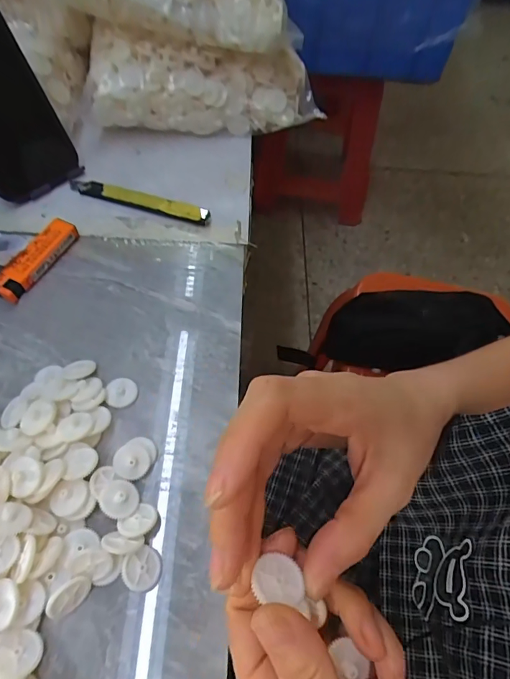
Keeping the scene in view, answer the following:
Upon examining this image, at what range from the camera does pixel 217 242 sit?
1.216ft

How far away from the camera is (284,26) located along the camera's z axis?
1.255 ft

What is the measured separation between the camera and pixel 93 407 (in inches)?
10.89

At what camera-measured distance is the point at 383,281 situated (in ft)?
2.398

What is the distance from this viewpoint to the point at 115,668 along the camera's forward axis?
214 mm

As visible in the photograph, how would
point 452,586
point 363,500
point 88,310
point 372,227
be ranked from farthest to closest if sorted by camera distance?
point 372,227 → point 88,310 → point 452,586 → point 363,500

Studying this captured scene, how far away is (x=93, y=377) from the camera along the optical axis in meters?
0.292

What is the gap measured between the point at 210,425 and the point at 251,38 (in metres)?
0.348

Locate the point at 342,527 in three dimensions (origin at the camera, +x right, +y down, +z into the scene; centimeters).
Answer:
(3.7, 7.9, 18.0)

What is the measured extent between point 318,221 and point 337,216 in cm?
7.1

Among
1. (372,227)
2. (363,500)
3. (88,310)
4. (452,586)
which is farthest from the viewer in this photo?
(372,227)

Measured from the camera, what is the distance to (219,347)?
1.042ft

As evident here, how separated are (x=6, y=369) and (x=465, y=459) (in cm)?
30.0

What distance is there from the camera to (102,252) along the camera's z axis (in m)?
0.361

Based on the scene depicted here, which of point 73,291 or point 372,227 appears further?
point 372,227

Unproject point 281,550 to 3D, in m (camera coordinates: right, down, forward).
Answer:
(0.011, 0.089, 0.181)

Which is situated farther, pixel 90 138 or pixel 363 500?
pixel 90 138

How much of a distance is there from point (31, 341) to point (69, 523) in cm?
13.6

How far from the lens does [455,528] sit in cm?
25.1

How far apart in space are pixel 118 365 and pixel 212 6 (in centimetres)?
33.1

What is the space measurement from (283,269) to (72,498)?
3.902 feet

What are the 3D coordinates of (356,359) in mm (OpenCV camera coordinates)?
(148, 30, 622)

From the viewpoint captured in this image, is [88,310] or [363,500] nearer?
[363,500]
